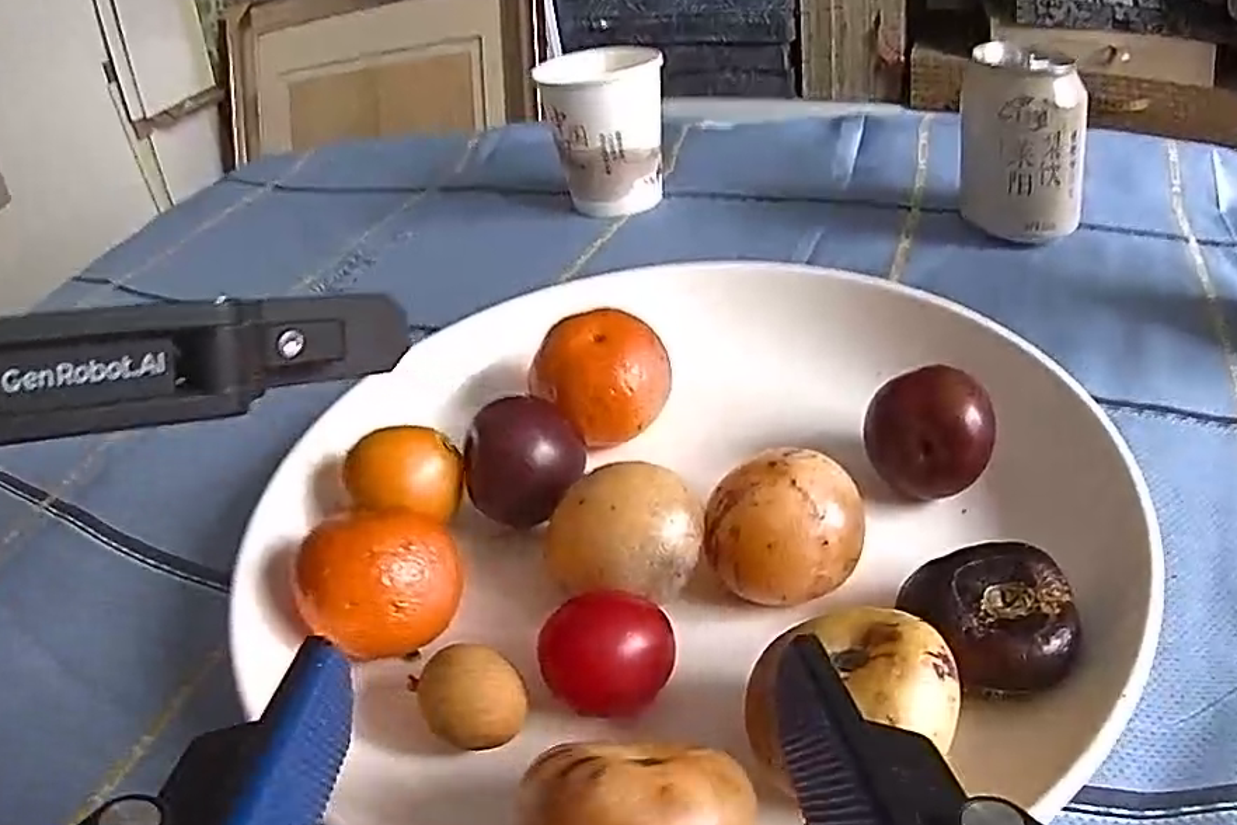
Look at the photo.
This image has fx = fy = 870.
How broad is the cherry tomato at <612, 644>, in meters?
Roughly 0.032 metres.
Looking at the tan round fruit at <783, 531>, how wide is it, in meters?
Around 0.042 metres, I'd say.
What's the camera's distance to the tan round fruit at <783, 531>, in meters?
It's roughly 0.209 metres from the lens.
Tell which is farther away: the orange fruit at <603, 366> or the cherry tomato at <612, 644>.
The orange fruit is the more distant one.
